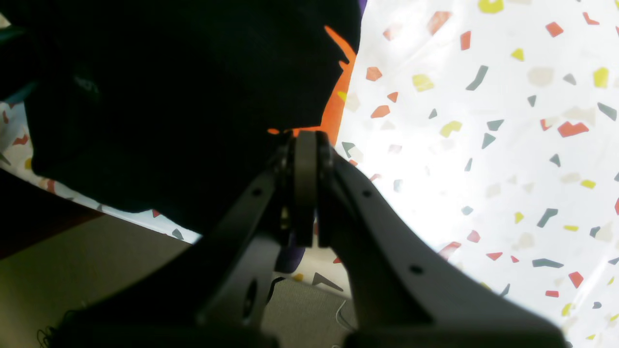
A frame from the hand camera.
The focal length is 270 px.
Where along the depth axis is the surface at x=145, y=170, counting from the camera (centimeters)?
18.7 cm
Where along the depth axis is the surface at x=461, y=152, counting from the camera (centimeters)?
16.7 cm
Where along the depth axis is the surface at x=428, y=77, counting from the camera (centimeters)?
15.8 cm
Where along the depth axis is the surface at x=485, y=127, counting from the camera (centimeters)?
16.0 cm
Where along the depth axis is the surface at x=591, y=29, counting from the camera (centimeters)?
13.7 cm
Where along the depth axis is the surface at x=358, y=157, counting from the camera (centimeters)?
17.8 cm
